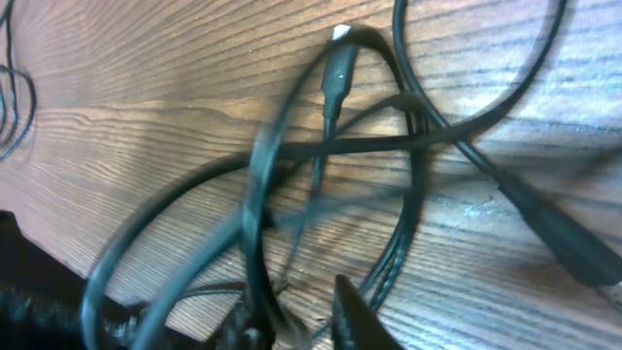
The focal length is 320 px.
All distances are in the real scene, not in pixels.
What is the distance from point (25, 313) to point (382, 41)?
15.6 cm

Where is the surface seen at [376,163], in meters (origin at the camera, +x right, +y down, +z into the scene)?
(0.029, -0.004, 0.135)

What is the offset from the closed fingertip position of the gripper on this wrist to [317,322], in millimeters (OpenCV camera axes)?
(5, 37, 57)

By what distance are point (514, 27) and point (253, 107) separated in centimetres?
12.4

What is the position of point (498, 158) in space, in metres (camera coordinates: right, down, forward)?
(0.066, -0.005, 0.109)

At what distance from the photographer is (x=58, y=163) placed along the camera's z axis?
353mm

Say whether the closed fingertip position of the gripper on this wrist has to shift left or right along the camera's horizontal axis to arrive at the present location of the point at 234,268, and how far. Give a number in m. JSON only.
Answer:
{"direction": "left", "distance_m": 0.043}

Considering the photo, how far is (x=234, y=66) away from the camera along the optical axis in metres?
0.186

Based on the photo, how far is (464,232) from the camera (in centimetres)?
11.5

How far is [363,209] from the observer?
0.138 metres

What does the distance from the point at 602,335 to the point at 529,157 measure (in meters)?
0.057

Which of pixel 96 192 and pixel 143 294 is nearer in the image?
pixel 143 294

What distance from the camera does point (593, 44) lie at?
0.311 feet

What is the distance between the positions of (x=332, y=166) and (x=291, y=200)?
30mm

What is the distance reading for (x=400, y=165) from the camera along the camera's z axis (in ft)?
0.422

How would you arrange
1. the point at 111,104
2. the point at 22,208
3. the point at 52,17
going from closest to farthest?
the point at 111,104, the point at 52,17, the point at 22,208

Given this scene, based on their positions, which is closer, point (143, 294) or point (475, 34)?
point (475, 34)

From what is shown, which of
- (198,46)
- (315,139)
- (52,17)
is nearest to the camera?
(315,139)

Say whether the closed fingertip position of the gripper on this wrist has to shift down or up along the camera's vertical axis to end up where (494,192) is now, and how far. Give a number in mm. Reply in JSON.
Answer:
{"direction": "up", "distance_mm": 28}

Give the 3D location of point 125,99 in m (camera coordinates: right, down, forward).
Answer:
(-0.153, -0.062, 0.262)

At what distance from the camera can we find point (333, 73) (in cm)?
14.6

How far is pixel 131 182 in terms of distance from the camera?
0.256 metres

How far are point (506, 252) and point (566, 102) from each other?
0.170ft

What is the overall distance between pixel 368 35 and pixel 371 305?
0.385ft

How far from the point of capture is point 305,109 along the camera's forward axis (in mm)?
156

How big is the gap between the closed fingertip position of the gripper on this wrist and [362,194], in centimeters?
5.6

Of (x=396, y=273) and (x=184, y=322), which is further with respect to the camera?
(x=184, y=322)
